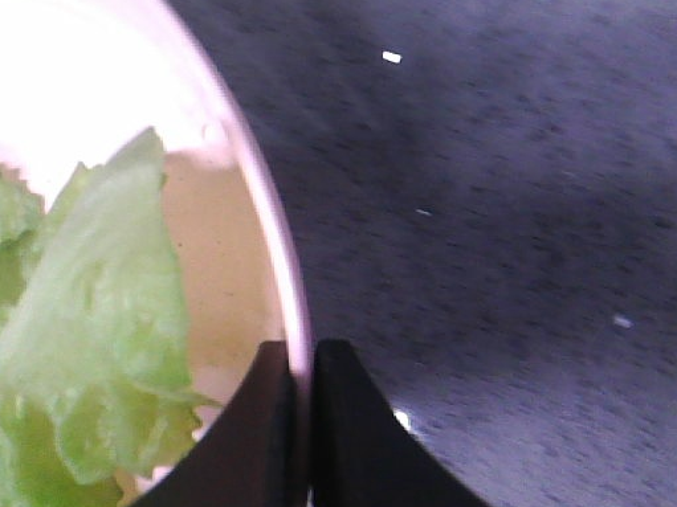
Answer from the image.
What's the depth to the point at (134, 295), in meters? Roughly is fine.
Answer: About 0.12 m from the camera.
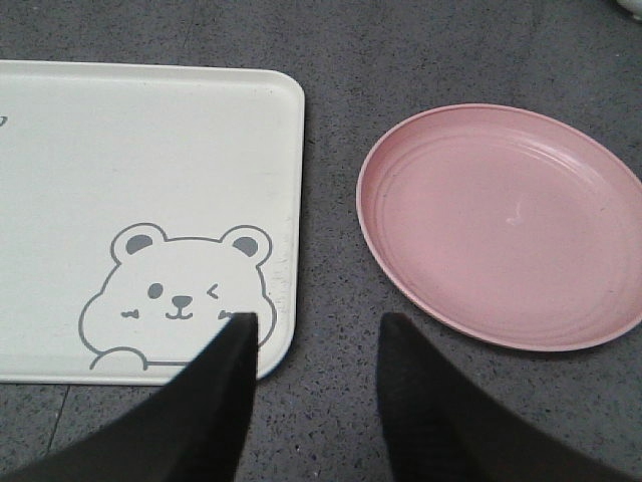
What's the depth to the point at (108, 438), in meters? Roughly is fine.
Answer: About 0.07 m from the camera.
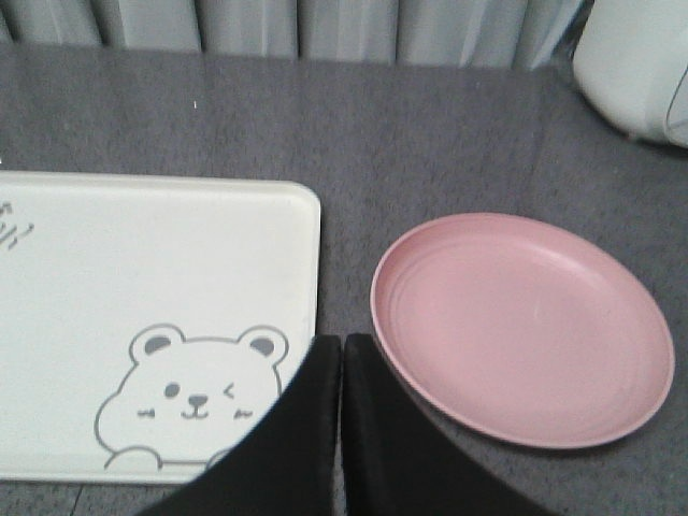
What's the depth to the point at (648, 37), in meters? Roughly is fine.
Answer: About 0.51 m from the camera.
